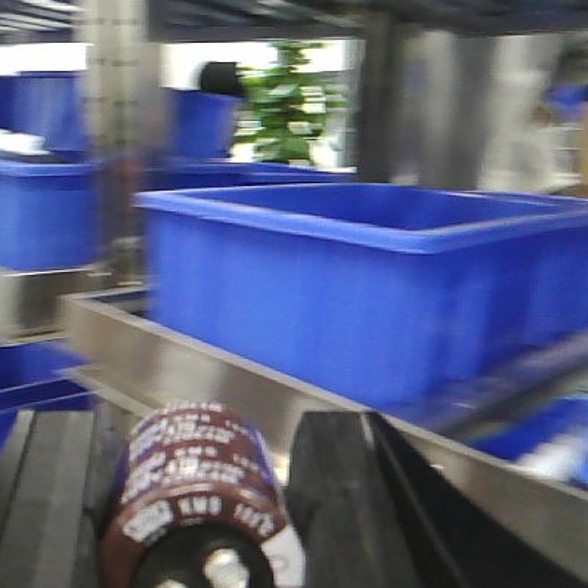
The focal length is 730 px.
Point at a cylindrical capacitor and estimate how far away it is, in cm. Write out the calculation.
Pixel: (203, 562)
Edge pixels: (108, 522), (290, 522)
Size in pixels = 290 − 108 = 182 px
Real size ≈ 2.6 cm
Distance = focal length × real size ÷ size in pixels = 730 × 2.6 ÷ 182 = 10.4 cm
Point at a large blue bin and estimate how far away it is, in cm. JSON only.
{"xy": [383, 296], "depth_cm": 63.5}
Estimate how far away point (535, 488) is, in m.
0.51
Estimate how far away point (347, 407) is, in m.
0.59
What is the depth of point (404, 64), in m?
1.35
